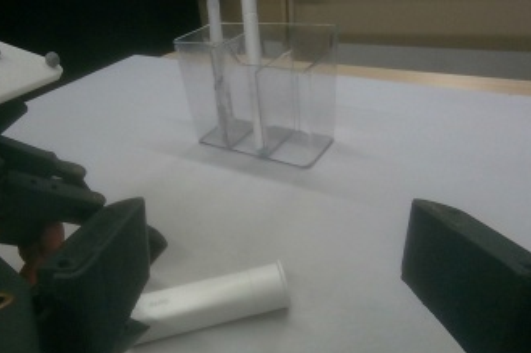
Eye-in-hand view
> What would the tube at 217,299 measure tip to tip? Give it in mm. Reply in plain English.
The object referred to as the tube at 217,299 is roughly 79 millimetres long.
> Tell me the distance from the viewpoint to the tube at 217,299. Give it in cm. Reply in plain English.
From where the picture was taken, the tube at 217,299 is about 18.1 centimetres away.
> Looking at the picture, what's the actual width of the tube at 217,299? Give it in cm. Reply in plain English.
A gripper closing on the tube at 217,299 needs an opening of about 2.4 centimetres.
